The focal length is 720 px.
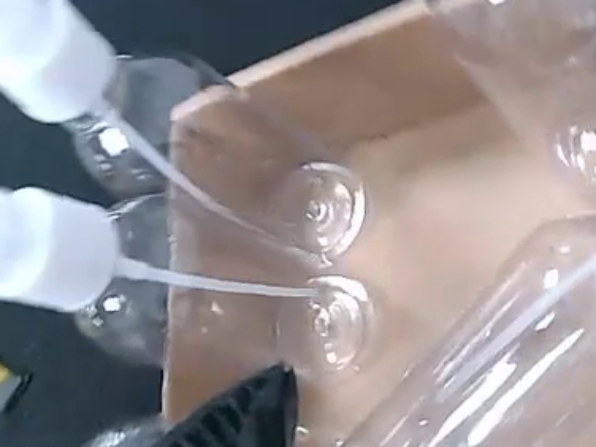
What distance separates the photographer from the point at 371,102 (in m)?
0.231

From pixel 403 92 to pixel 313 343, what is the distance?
8.6cm

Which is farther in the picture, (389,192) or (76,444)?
(76,444)

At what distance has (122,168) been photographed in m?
0.182

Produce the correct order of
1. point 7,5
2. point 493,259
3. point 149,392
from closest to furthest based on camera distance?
point 7,5 < point 493,259 < point 149,392

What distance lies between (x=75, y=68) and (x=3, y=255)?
4.5 cm

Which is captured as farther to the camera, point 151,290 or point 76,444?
point 76,444

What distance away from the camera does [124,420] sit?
293mm

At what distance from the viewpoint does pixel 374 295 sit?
236 millimetres

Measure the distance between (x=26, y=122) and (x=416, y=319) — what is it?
0.245m

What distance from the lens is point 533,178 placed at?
0.690ft

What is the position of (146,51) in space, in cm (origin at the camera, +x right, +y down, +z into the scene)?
(-6.7, -7.6, 33.4)

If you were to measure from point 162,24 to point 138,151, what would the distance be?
16.7cm

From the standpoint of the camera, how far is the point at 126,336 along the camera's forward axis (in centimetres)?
17.2

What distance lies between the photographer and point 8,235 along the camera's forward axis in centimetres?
14.8

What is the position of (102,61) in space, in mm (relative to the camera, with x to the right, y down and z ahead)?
(-44, -37, 172)

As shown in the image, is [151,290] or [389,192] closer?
[151,290]

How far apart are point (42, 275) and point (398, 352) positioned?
116 mm

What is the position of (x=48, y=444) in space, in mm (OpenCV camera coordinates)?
(-108, 96, 317)

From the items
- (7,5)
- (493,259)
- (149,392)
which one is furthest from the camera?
(149,392)

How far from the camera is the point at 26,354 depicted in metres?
0.340

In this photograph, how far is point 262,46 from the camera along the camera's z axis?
291mm
